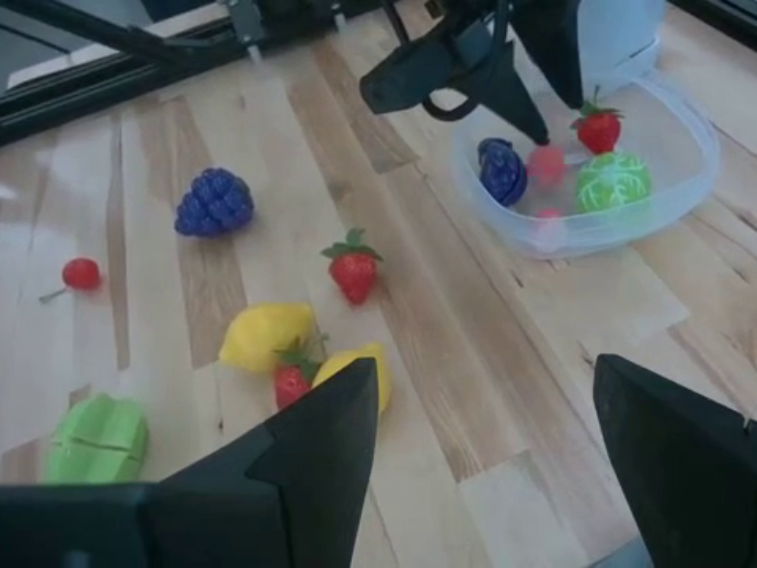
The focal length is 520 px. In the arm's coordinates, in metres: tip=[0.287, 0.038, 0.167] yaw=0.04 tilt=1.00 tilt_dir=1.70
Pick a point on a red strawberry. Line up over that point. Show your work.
Red strawberry: pixel (354, 257)
Spot straight below the gripper: (510, 540)
Error right in the picture ≈ -0.091 m
Error up in the picture ≈ 0.174 m
Picture right, in the arm's axes = (cos(yaw), sin(yaw)) = (cos(0.04), sin(0.04)) = (0.999, 0.040)
Picture up, in the arm's axes = (-sin(yaw), cos(yaw)) = (-0.040, 0.999)
Move = error right * picture right + error up * picture up = -0.091 * (0.999, 0.040) + 0.174 * (-0.040, 0.999) = (-0.098, 0.170) m
Target = tip + move = (0.287, 0.038) + (-0.098, 0.170) = (0.189, 0.208) m
Distance to move = sqrt((-0.098)^2 + 0.170^2) = 0.196 m
Already lined up (within 0.02 m)? 0.196 >= 0.02, so no
